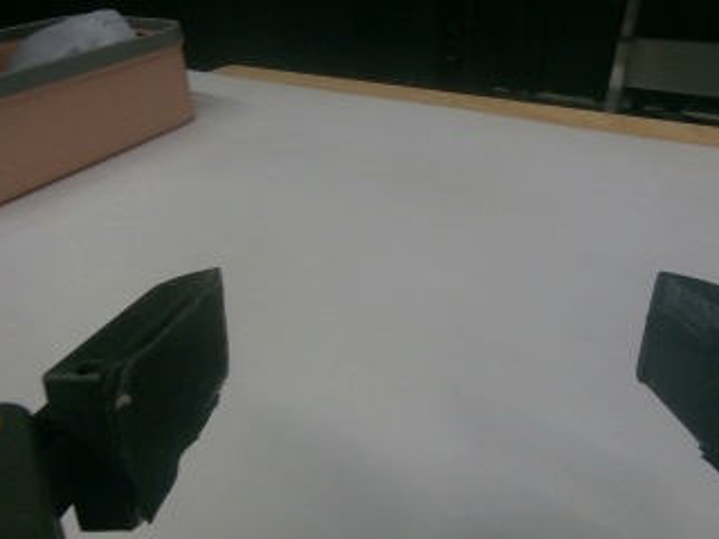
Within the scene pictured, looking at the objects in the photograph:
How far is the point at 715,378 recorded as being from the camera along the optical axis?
7.3cm

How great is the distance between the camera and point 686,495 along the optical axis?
163 millimetres

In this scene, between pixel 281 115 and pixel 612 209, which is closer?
pixel 612 209

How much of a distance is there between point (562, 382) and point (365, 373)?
0.086 m

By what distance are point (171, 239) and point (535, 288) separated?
0.762 feet

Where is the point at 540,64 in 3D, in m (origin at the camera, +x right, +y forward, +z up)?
(0.736, 1.941, 0.836)

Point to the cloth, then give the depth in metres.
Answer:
[77,28], 0.443 metres

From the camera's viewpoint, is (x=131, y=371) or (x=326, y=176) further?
(x=326, y=176)

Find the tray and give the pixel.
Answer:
(43,124)

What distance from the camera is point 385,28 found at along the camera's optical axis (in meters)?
1.631

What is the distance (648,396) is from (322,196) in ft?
0.793

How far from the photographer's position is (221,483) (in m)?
0.187

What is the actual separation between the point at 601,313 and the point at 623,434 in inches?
2.73

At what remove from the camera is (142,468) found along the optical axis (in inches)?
2.62

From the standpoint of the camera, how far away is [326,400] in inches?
8.35

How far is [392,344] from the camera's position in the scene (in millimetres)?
234

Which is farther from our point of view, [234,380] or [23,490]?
[234,380]

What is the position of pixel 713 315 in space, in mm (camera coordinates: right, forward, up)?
(55, 73, -7)

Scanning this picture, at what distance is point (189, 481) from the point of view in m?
0.189
